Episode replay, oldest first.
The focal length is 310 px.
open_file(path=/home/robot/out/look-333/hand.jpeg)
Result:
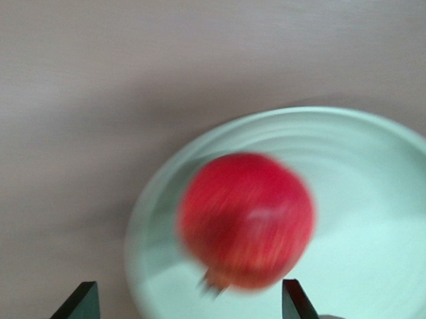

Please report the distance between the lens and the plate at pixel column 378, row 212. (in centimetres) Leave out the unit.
20.8
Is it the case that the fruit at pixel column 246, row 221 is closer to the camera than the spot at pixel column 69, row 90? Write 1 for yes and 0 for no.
1
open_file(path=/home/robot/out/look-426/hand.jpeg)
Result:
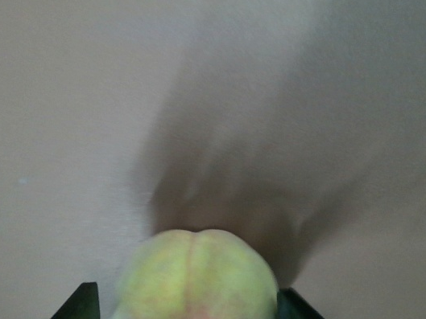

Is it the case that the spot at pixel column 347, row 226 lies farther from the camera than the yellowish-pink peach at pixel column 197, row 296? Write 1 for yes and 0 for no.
1
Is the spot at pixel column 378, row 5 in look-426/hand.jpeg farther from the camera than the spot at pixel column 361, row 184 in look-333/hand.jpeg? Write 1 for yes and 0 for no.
0
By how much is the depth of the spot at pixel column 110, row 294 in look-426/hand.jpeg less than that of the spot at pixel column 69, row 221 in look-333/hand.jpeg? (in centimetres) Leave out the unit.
6.3
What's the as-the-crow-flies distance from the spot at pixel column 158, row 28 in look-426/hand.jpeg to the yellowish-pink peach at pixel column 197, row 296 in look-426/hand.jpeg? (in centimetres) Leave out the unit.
12.1
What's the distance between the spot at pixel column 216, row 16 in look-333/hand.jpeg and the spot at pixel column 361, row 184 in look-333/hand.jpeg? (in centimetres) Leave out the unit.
14.0
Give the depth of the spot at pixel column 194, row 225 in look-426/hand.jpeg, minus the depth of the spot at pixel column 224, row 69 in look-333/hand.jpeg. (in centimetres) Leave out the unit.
-3.3
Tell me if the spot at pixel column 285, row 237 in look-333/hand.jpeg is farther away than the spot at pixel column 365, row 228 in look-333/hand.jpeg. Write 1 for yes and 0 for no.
0
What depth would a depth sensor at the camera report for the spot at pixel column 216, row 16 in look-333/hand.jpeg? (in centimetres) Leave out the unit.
18.9
